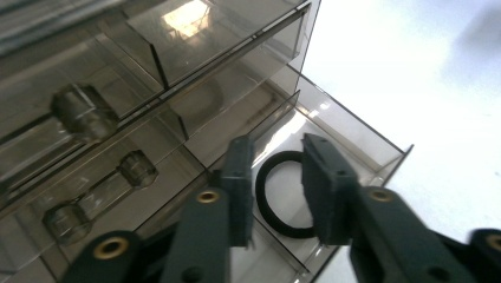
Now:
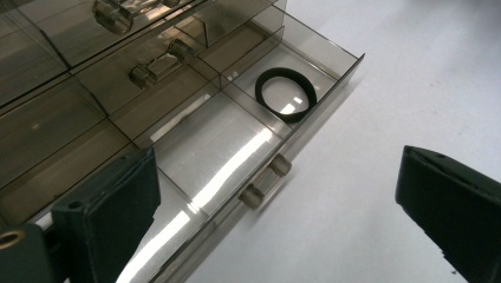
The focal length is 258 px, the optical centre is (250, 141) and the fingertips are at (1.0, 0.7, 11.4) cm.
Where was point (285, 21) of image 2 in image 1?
[300, 84]
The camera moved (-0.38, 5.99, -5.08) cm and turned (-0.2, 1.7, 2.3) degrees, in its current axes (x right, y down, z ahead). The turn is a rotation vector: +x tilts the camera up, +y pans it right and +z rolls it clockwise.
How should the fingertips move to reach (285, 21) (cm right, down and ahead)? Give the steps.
In image 1: (300, 84)
Lens distortion: small
Without the rotation = (300, 84) rotated by (0.2, -1.7, -2.3) degrees = (290, 82)
Parallax in y = 82 - 21 = 61 px
Pixels from centre = 82 - 141 = -59 px
Depth = (focal length × move down - pixels from centre × move ahead) / parallax = (258 × 5.99 - (-59) × (-5.08)) / 61 = (1545.42 - 299.72) / 61 = 1245.7 / 61 = 20.4 cm
Right of the camera = (x - centre x) × depth / focal length = (285 - 250) × 20.4 / 258 = 2.8 cm
Down from the camera = (y - centre y) × depth / focal length = (21 - 141) × 20.4 / 258 = -9.5 cm
From the fingertips = (right, down, depth) - fingertips = (2.8, -9.5, 20.4) - (1.0, 0.7, 11.4) = (1.8, -10.2, 9.0) cm
Between the fingers? no
